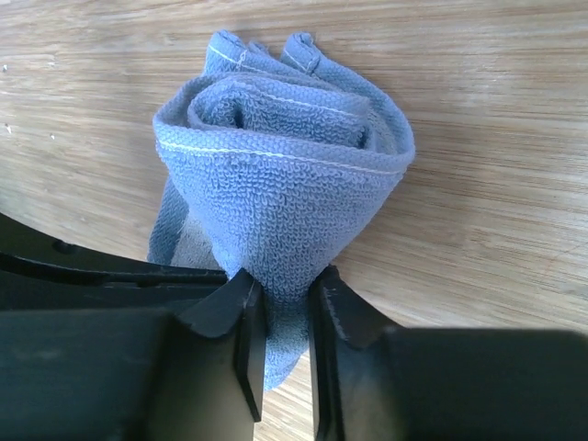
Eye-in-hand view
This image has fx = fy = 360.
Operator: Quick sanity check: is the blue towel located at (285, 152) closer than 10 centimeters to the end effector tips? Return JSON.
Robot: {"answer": true}
